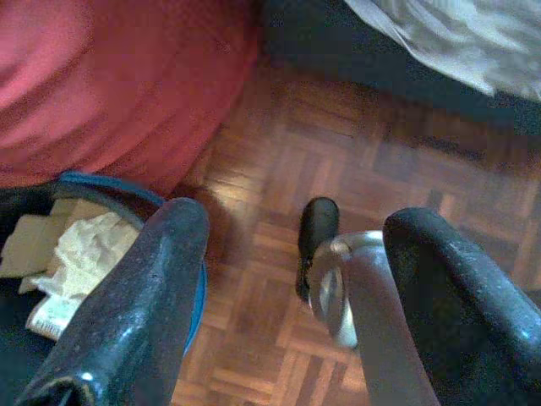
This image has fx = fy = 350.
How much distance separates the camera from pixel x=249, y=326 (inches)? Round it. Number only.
25
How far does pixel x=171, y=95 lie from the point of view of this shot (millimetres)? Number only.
441
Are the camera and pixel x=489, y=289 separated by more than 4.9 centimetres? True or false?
true
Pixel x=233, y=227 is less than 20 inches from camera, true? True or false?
false
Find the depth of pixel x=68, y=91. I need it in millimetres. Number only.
290
